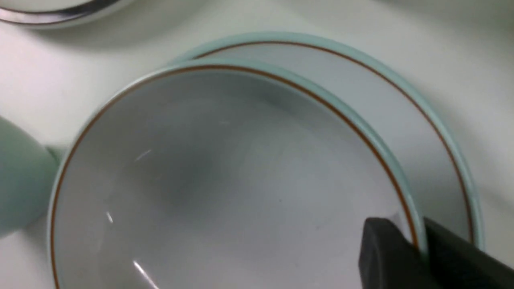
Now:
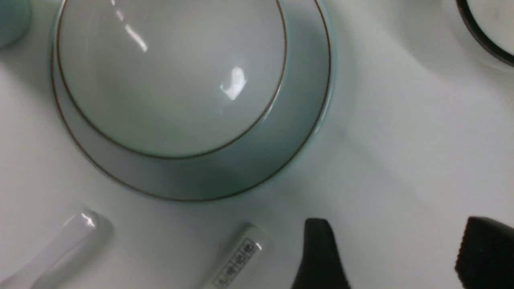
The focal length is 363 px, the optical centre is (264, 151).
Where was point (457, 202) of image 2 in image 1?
out of view
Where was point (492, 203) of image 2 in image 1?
out of view
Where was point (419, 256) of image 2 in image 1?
out of view
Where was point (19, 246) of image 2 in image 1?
out of view
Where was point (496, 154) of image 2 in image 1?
out of view
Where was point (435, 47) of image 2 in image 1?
out of view
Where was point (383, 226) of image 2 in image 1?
out of view
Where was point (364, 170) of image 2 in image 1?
out of view
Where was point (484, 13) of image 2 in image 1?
out of view
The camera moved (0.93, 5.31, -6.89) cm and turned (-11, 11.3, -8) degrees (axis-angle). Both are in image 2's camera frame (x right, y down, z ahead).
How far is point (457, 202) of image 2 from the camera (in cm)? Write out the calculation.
Match in image 1: out of view, so can't triangulate
Depth by eye ≈ 26.4 cm
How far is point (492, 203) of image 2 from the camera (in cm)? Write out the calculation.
Match in image 1: out of view, so can't triangulate
Depth by eye ≈ 26.4 cm
